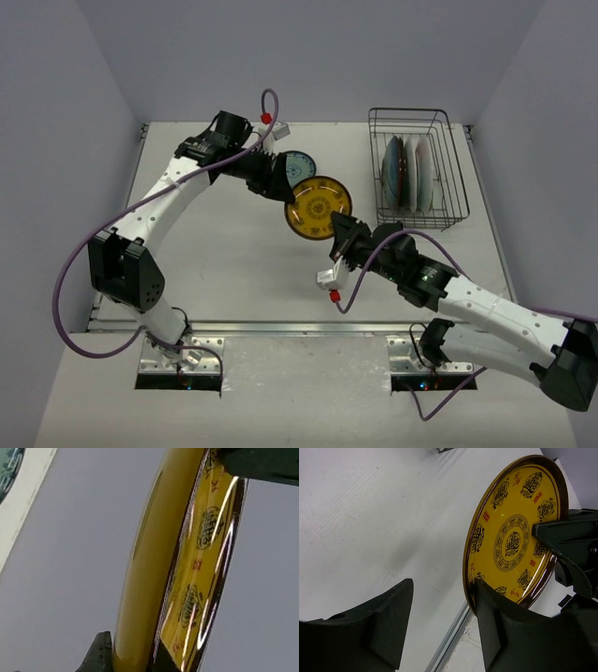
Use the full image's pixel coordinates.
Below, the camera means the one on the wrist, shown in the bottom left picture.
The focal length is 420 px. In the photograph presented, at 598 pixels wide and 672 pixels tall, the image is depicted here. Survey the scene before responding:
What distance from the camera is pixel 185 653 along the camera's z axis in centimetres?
21.0

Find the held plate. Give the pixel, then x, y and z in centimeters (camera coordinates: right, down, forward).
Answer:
[159,560], at (0.2, 0.0, 10.2)

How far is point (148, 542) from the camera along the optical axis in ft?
0.343

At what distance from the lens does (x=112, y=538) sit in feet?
2.249

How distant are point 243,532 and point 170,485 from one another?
59.3 centimetres

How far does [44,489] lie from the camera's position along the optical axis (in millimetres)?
691

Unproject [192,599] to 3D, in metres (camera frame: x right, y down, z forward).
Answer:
(0.021, 0.020, 0.211)

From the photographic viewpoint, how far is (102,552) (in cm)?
68.3

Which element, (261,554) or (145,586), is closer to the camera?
(145,586)

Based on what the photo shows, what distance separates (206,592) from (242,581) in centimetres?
47.0

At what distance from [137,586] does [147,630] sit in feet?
0.036

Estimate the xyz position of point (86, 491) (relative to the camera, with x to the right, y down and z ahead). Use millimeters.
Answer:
(-104, -112, 693)

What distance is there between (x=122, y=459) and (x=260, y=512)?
0.239m

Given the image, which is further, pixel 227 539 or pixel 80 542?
pixel 80 542

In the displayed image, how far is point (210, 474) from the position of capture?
7.33 inches

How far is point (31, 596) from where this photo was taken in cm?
67.2

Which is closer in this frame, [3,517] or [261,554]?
[3,517]

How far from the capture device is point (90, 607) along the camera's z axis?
672mm
